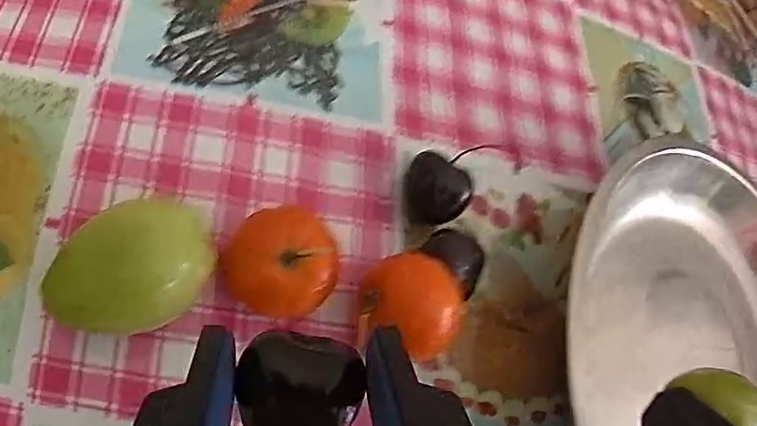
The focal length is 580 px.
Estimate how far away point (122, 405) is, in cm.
16.9
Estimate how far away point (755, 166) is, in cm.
31.9
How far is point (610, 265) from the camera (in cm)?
24.2
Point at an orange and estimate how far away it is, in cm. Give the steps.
Location: (279, 264)
Edge pixels: (249, 307), (317, 216)
Apparent size = sqrt((317 - 249)**2 + (307 - 216)**2) = 114 px
Real size ~ 3.6 cm
Depth = focal length * real size / apparent size = 580 * 3.6 / 114 = 18.3 cm
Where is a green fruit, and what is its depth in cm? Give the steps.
Location: (138, 264)
Edge pixels: (111, 207), (142, 331)
Apparent size = sqrt((142 - 111)**2 + (331 - 207)**2) = 128 px
Real size ~ 3.7 cm
Depth = focal length * real size / apparent size = 580 * 3.7 / 128 = 16.8 cm
